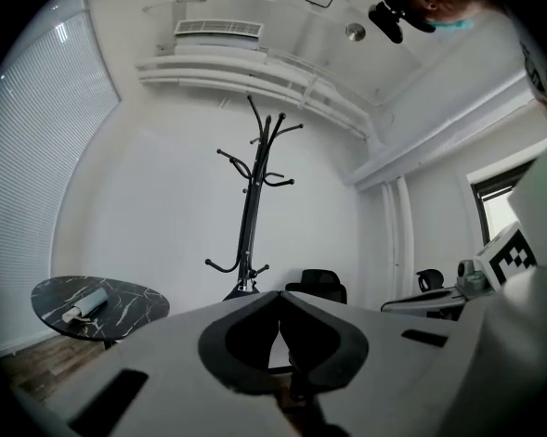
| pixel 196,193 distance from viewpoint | 108.9cm. |
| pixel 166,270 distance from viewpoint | 88.1cm. |
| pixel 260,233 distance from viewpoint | 113.1cm. |
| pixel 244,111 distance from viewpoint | 146.6cm. |
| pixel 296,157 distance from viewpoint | 143.1cm. |
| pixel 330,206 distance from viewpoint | 139.2cm. |
